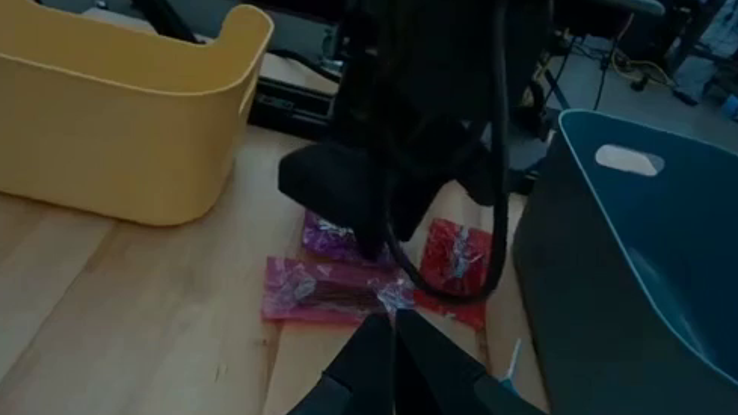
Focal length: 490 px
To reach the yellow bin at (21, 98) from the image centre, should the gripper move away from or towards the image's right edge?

away from

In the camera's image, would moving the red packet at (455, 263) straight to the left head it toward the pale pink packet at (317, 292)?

yes

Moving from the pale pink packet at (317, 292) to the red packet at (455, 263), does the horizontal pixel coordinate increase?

yes

